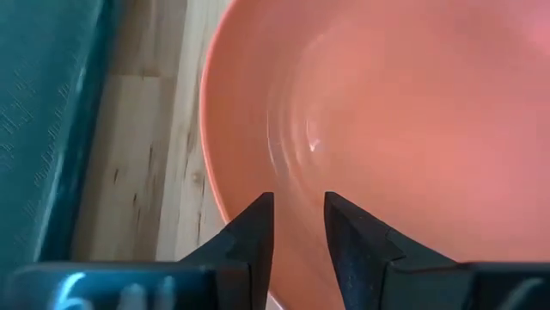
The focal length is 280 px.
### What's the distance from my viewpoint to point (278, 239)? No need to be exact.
about 11 cm

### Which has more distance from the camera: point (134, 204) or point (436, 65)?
point (436, 65)

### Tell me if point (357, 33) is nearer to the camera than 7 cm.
no

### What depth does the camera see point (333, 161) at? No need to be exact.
about 14 cm

